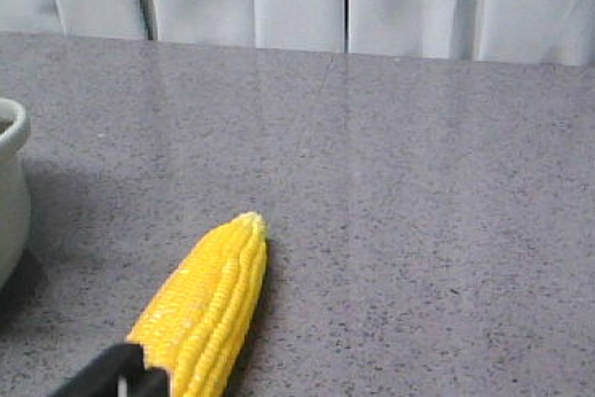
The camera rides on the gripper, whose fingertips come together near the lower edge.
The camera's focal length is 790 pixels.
lateral offset of the corn from the gripper fingers? Use a full sentence.
Taken left-right from the claw, the corn is located 9.2cm left.

Would the gripper still be short of the corn after advancing 40cm in the direction it points?
No

